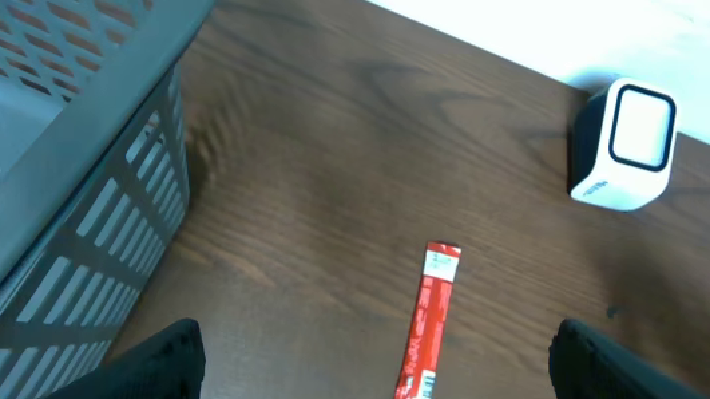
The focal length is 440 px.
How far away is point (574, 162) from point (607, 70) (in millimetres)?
128

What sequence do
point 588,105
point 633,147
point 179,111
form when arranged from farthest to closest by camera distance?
point 588,105
point 633,147
point 179,111

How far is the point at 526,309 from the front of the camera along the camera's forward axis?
0.43 meters

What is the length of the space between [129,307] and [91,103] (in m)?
0.27

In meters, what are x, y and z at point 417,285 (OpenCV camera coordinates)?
(0.061, 0.083, 0.419)

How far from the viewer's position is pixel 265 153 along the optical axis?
434 millimetres

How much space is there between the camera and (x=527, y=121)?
0.51 m

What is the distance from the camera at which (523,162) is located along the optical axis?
19.20 inches

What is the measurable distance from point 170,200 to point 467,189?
292 mm

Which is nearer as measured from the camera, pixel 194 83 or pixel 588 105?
pixel 194 83

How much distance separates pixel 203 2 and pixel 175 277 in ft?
0.94

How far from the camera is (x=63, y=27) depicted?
0.898 ft

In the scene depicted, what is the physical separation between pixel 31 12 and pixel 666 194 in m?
0.64

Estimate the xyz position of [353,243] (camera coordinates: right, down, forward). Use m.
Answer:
(-0.001, 0.042, 0.421)

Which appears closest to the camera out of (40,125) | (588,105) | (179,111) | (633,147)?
(179,111)

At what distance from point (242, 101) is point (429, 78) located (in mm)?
213

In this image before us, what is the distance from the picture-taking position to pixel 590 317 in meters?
0.44

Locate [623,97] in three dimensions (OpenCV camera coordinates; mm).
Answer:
(282, -107, 436)

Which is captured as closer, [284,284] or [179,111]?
[179,111]

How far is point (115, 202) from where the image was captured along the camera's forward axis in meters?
0.22

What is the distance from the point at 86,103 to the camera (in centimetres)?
13.1

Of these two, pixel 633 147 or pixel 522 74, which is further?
pixel 522 74

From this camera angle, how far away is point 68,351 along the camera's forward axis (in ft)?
0.84
